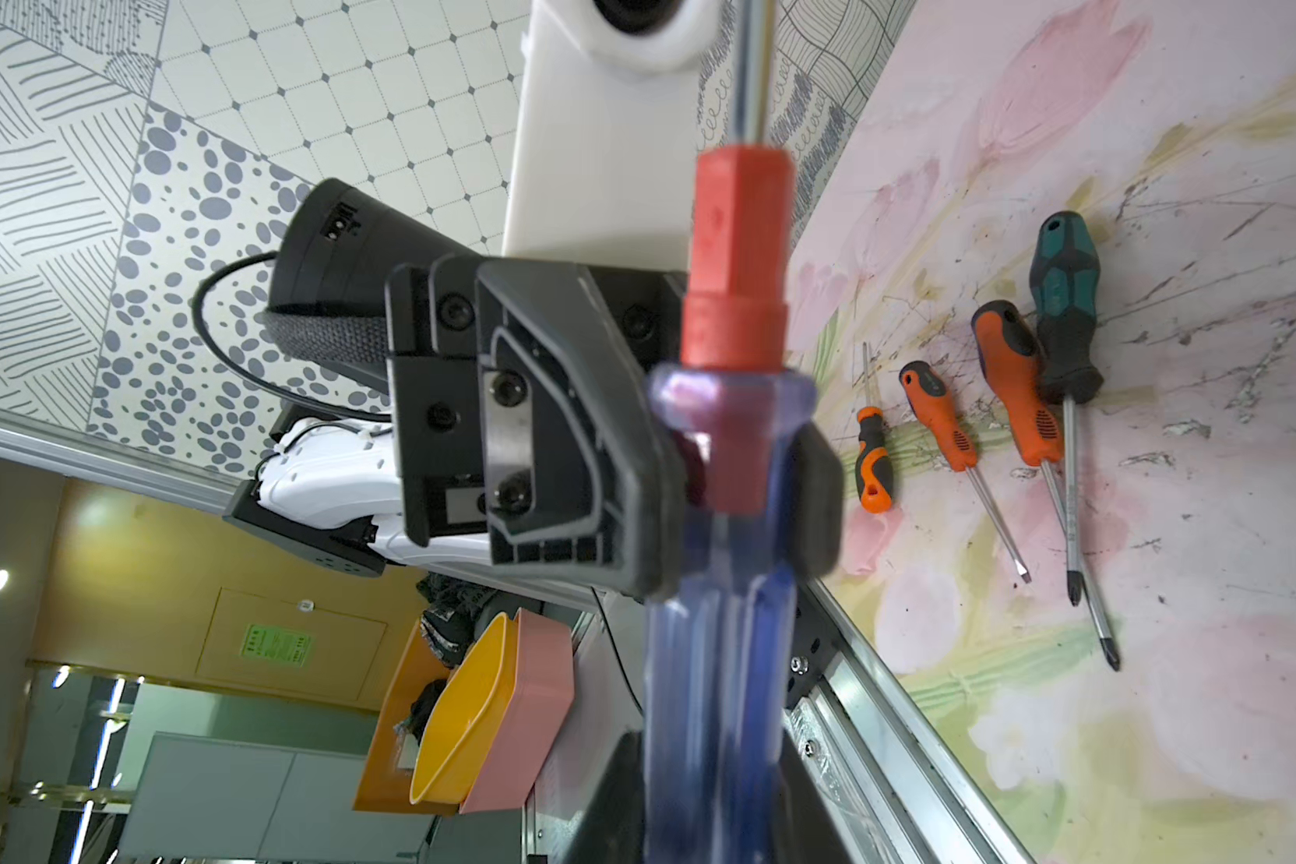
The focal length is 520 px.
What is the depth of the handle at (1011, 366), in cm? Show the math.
Real span ≈ 10.0 cm
Edge pixels: (993, 300), (1038, 465)
Apparent span = √((1038 − 993)² + (465 − 300)²) = 171 px
Distance = focal length × real span / apparent span = 520 × 10.0 / 171 = 30.4 cm
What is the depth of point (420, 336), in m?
0.13
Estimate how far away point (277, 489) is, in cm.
33.5
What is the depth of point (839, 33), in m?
0.60
